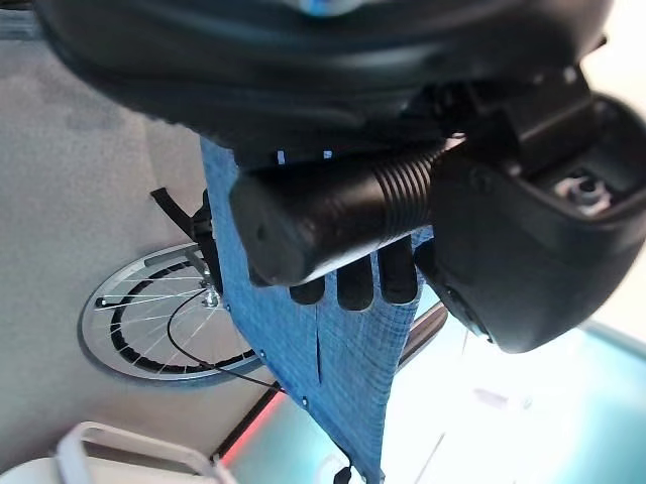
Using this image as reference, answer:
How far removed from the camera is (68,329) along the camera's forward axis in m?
0.76

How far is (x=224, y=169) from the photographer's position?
0.31 m

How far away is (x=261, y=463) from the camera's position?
1.17m

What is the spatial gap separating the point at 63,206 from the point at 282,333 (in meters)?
0.61

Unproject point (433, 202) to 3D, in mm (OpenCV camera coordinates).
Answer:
(23, -12, 73)

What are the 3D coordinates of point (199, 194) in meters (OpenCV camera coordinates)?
(-0.383, -0.158, 0.858)

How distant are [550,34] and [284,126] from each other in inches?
1.88

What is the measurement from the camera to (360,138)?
0.07 meters

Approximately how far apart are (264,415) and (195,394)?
37.1cm

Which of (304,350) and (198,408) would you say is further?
(198,408)

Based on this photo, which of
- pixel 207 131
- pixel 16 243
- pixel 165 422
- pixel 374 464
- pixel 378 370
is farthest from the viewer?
pixel 165 422

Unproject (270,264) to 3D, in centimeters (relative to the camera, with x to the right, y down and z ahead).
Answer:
(-1.9, 0.4, 8.7)

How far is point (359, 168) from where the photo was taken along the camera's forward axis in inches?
3.24

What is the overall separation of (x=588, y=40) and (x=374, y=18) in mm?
37

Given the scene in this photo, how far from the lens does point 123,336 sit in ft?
2.83

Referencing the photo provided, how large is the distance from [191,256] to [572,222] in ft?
2.60

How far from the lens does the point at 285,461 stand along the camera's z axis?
1211 mm

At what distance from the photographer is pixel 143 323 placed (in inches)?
35.04

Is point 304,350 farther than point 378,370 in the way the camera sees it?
Yes

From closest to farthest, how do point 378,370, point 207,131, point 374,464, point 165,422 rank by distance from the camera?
point 207,131, point 378,370, point 374,464, point 165,422

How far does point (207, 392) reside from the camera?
1208 millimetres

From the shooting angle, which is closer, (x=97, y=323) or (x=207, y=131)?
(x=207, y=131)

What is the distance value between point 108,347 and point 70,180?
0.47 meters
